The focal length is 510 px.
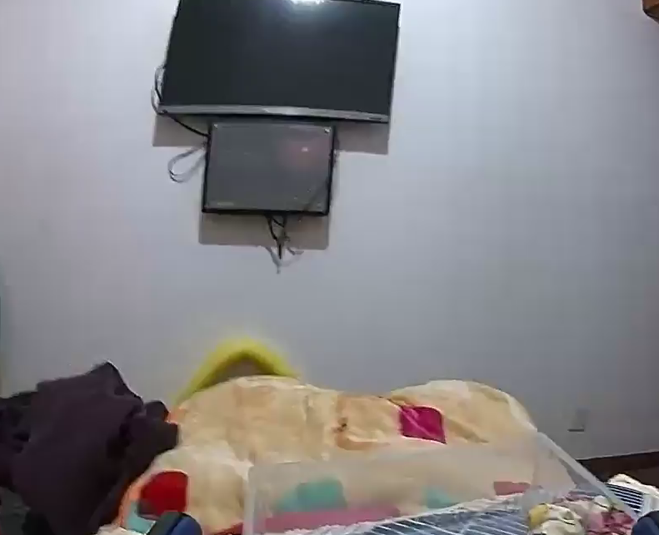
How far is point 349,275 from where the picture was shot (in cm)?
168.2

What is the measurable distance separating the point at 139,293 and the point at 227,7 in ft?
3.185

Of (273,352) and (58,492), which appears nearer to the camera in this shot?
(58,492)

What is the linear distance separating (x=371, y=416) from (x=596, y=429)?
1453mm

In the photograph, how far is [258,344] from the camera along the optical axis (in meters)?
1.656

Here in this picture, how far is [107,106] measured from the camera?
5.117 ft

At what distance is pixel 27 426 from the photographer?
2.438 ft

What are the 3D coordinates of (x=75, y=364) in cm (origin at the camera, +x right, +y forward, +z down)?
(-88.0, 158.2, 28.3)

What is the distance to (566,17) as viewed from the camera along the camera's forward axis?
67.93 inches

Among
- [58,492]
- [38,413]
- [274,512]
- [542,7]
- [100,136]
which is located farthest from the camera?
[542,7]

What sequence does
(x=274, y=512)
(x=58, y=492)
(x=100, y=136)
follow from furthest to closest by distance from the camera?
(x=100, y=136) → (x=58, y=492) → (x=274, y=512)

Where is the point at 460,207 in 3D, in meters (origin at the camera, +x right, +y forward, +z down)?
(0.438, 1.710, -0.213)

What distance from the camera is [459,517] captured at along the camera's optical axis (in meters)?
0.404

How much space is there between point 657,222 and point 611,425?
0.893 metres

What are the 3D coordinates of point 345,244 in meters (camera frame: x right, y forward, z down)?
(0.050, 1.673, -0.076)

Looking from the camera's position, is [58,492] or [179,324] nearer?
[58,492]

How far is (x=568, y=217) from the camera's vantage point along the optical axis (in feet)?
5.768

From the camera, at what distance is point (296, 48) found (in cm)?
155.3

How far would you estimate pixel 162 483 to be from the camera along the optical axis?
2.206 ft

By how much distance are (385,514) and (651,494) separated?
0.273 metres

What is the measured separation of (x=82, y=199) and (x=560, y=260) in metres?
1.694

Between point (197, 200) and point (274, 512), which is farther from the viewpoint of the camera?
point (197, 200)

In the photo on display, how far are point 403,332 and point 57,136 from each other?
1390 millimetres
